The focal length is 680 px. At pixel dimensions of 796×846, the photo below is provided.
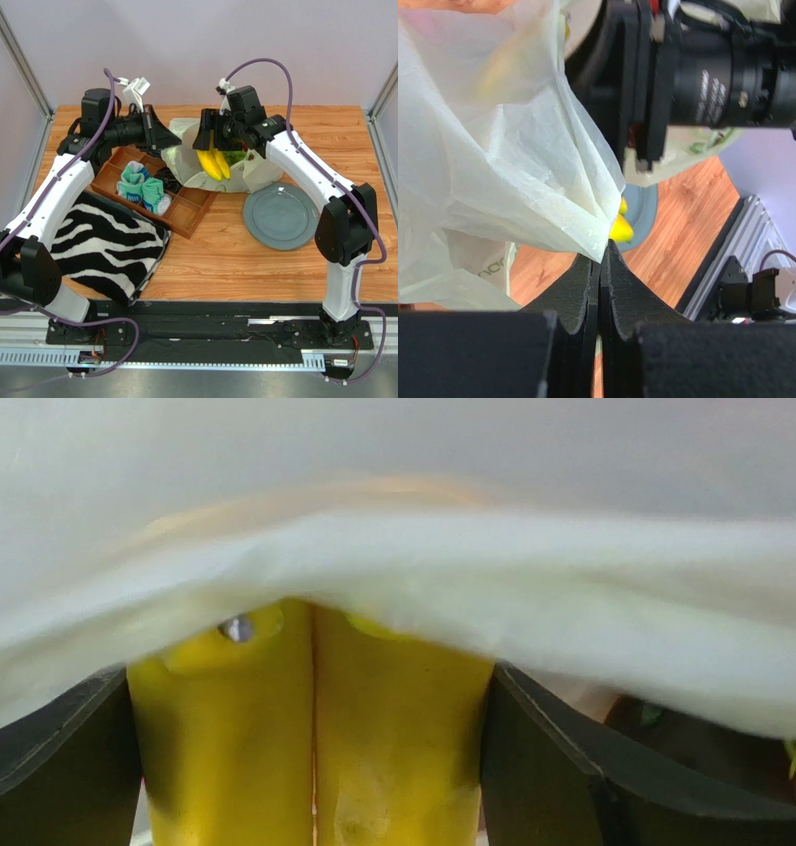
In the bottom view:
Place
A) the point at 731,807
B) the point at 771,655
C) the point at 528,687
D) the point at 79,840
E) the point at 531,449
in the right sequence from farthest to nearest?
the point at 531,449 > the point at 771,655 > the point at 528,687 > the point at 79,840 > the point at 731,807

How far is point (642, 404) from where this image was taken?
0.828ft

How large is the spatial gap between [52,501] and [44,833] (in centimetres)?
23.6

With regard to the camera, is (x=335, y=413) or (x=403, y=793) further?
(x=335, y=413)

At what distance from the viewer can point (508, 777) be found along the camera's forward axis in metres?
0.117

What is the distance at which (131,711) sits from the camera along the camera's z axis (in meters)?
0.121

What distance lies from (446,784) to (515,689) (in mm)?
20

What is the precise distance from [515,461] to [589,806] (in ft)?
0.664

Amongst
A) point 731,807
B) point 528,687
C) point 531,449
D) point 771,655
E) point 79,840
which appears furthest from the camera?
point 531,449

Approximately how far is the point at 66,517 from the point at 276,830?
222mm

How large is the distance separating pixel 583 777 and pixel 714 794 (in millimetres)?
14

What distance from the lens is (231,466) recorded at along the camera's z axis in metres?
0.282

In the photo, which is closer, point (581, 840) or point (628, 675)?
point (581, 840)

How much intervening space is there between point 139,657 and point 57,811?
29 mm

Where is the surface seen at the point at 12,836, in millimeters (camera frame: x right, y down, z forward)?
(-46, 26, 76)

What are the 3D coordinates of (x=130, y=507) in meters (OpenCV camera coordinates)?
(-0.118, -0.051, 0.283)

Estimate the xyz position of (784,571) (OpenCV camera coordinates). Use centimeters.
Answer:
(12.4, -1.7, 23.5)

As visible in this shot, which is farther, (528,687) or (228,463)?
(228,463)

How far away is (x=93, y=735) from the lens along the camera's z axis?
10.4 centimetres

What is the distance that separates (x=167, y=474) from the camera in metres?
0.282

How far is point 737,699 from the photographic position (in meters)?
0.234

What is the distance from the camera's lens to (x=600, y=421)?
0.257 metres

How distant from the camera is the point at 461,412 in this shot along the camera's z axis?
0.883 ft
